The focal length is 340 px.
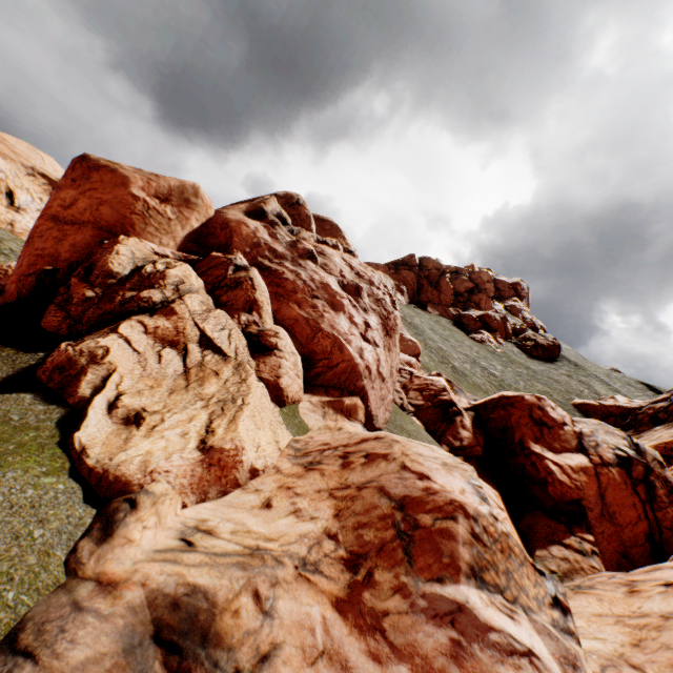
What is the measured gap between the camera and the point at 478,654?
3219 millimetres

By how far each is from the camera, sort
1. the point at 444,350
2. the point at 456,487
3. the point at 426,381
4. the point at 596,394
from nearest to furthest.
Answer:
the point at 456,487 < the point at 426,381 < the point at 444,350 < the point at 596,394

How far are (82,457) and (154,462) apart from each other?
2.60 ft

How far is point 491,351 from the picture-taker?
5553cm

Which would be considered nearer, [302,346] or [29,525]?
[29,525]

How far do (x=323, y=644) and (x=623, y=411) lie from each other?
162 feet

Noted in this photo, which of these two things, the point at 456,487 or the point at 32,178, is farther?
the point at 32,178

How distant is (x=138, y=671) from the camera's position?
272 cm

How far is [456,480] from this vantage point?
5340 millimetres

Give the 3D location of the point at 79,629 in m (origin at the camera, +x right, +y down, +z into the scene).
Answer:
(-2.04, 2.33, 2.68)

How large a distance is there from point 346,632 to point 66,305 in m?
7.33

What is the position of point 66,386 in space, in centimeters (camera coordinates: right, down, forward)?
(-410, 76, 511)

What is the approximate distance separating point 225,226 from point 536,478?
14.7 metres

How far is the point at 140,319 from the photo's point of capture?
645cm

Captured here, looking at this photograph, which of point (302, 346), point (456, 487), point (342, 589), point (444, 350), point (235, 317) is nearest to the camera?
point (342, 589)

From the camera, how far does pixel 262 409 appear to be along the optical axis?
6891 millimetres

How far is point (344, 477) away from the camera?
5.58 m

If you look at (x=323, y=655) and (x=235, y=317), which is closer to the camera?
(x=323, y=655)

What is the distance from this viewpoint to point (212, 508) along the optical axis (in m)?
4.89

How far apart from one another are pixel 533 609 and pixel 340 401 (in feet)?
20.1

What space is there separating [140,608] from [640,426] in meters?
42.6

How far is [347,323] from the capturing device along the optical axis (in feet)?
36.9

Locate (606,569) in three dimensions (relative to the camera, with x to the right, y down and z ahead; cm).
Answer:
(947, 818, 1182)
